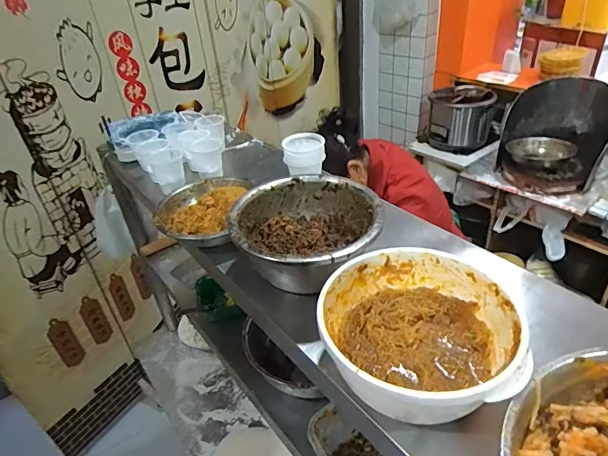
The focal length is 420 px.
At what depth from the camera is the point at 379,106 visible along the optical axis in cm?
208.2

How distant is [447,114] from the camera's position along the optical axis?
1.736m

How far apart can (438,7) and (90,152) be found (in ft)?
4.677

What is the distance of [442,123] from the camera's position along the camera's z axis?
176.9cm

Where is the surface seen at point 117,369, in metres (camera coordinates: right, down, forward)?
(-0.572, 0.431, 1.282)

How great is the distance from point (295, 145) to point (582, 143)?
1411mm

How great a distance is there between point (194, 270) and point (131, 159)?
0.259m

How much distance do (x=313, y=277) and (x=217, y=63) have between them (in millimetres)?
1129

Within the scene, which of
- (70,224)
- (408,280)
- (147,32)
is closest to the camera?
(408,280)

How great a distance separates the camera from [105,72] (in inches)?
41.09

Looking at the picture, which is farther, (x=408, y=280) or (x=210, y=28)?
(x=210, y=28)

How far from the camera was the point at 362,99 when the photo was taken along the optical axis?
2.086 metres

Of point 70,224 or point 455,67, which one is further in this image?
point 455,67

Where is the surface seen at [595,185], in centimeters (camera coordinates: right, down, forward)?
(106.5, -15.5, 153.2)

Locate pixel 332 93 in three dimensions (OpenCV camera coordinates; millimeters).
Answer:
(134, -633, 1978)

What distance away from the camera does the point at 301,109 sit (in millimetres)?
1916

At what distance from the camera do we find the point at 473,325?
41.7cm

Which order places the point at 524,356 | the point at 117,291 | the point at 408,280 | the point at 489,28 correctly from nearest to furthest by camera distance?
the point at 524,356 < the point at 408,280 < the point at 117,291 < the point at 489,28

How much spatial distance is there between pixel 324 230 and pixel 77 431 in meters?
1.065

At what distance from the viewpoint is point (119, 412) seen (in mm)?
1334

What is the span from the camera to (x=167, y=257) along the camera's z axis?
2.930ft

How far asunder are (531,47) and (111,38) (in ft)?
6.221
